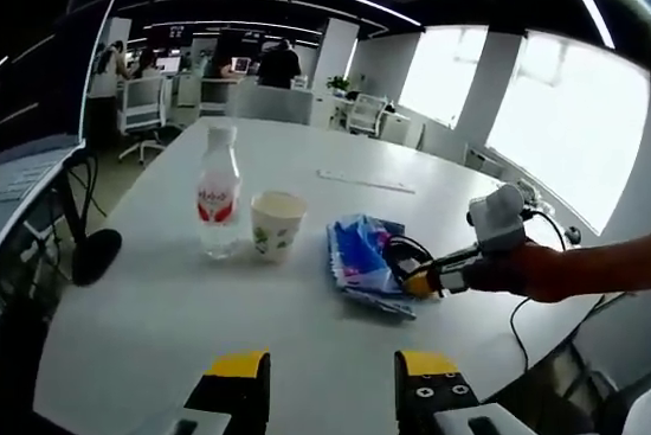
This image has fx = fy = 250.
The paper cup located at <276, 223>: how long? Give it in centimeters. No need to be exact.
approx. 9 centimeters
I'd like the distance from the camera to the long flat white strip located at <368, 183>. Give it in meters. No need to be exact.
approx. 0.66 meters
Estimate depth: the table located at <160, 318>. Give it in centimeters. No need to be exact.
approx. 22 centimeters
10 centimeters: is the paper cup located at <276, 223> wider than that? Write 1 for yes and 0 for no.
0
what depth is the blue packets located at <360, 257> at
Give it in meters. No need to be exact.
approx. 0.34 meters
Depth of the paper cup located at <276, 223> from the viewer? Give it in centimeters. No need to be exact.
approx. 29 centimeters
